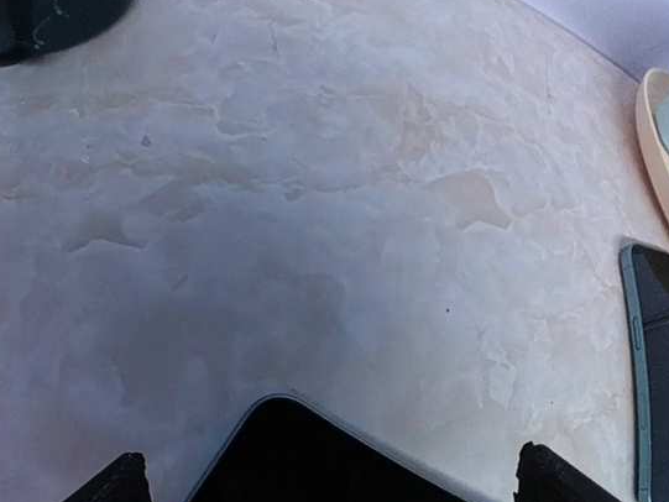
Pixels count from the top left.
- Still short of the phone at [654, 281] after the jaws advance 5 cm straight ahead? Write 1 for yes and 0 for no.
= 1
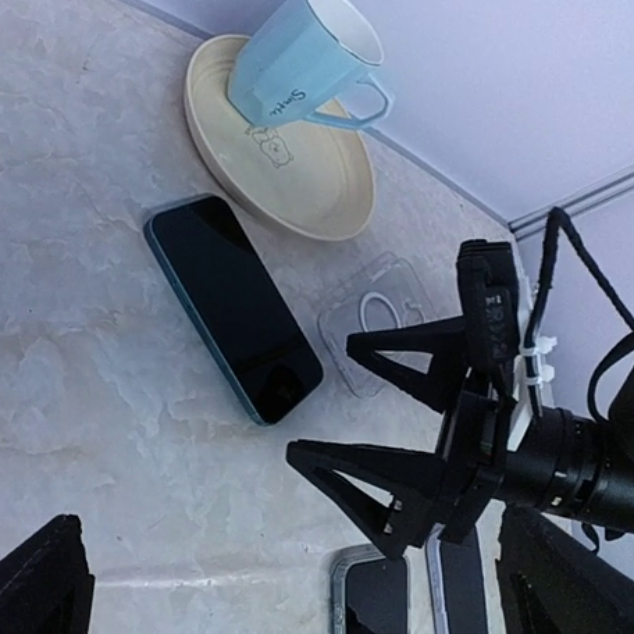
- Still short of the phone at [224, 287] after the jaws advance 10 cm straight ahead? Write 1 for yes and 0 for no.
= 1
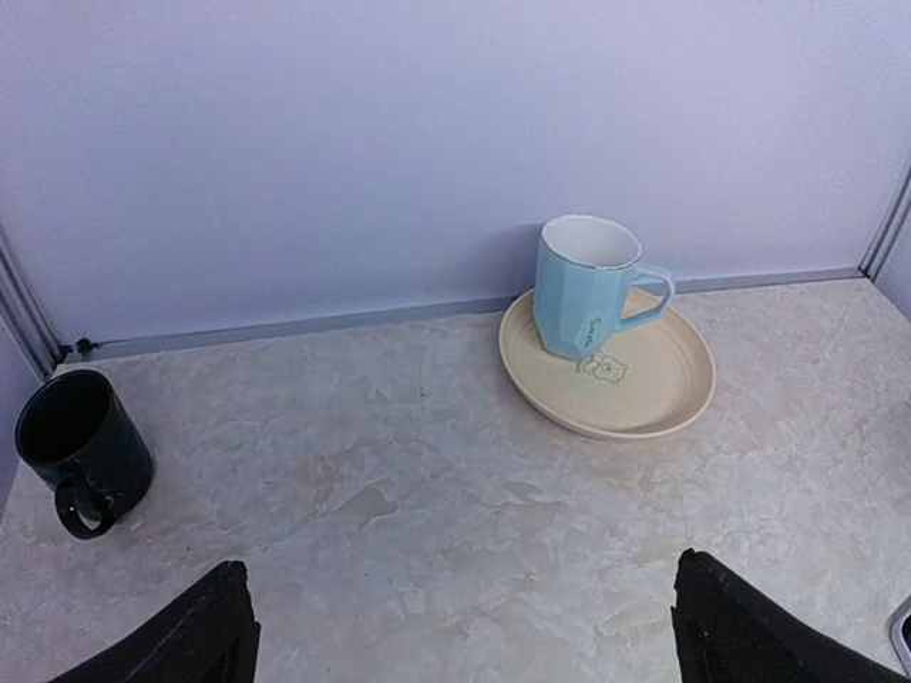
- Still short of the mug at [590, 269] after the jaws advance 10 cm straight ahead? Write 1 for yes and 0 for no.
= 1
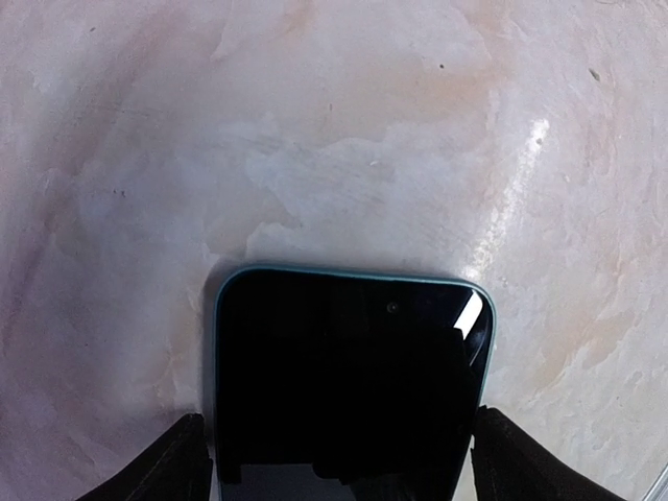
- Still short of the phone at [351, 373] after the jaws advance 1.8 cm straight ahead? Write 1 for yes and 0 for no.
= 0
